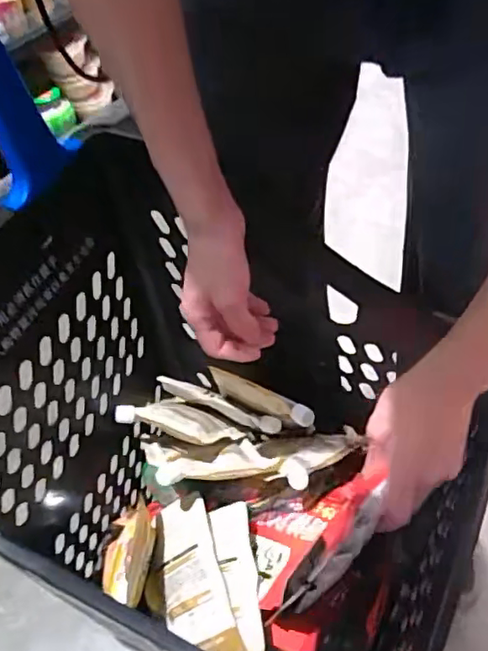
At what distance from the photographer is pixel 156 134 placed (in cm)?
42.8

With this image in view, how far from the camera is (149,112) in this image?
42.3cm

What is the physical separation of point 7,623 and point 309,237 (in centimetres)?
73.9

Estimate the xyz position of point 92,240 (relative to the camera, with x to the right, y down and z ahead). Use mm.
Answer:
(-154, -79, 610)

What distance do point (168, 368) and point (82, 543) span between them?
0.249 metres

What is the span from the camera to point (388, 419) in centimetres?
44.6

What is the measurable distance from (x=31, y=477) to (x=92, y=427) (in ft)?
0.322

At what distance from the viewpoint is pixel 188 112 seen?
0.440 meters

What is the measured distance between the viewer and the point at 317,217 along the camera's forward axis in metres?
0.672

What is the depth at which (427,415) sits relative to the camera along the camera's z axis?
1.436 feet

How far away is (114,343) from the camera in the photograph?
2.209 ft

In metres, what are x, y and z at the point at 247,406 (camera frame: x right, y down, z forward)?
(0.003, 0.109, 0.730)

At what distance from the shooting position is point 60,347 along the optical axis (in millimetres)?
588

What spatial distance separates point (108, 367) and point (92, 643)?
1.537 feet

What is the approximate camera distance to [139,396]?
0.737 metres

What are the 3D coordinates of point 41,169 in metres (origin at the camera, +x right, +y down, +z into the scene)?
(-0.180, -0.131, 0.542)

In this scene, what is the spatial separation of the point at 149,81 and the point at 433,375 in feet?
0.932
